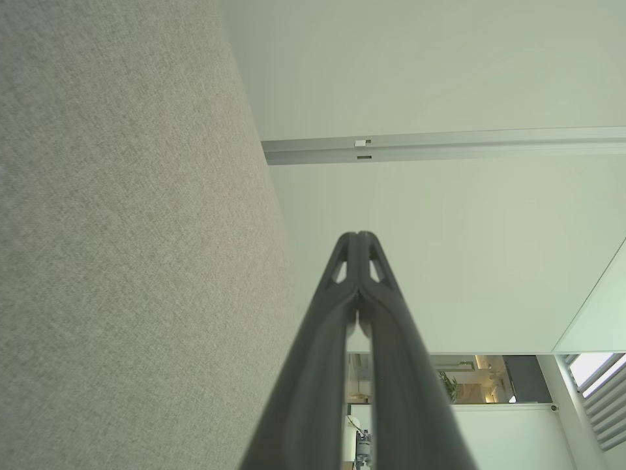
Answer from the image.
Question: If I'm looking through this camera, how far away is point (489, 87)?
Answer: Its depth is about 58.8 cm.

Question: Work out how far point (134, 160) is from the camera's viewpoint.
Answer: Roughly 19.4 cm from the viewpoint.

Question: If you measured straight from point (489, 87) to point (40, 64) with a ruler, what would you get?
Answer: My estimate is 68.5 cm.

Question: dist point (444, 111) to point (199, 140)?
Answer: They're about 55.6 cm apart.

Question: depth from camera for point (621, 289)
Answer: Around 88.3 cm.

Question: How far is point (284, 43) from me, looking through this camera?
Answer: The depth is 59.6 cm.

Question: Distance of point (444, 111) from the lens?
Answer: It's roughly 63.6 cm from the lens.

